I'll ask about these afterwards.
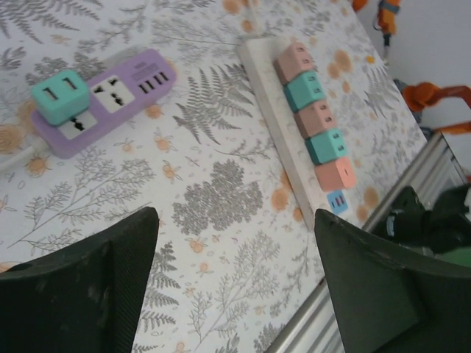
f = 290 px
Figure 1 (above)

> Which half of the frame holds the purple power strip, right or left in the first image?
left
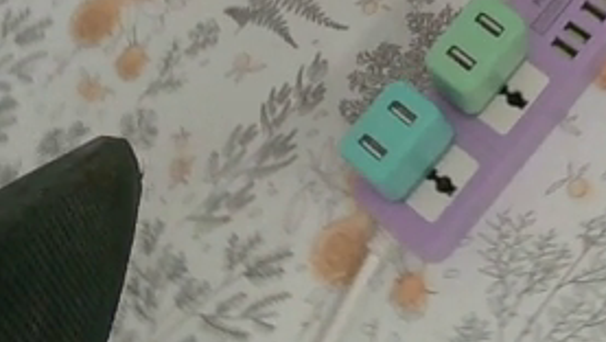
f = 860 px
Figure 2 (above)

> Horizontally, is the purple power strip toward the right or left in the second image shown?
right
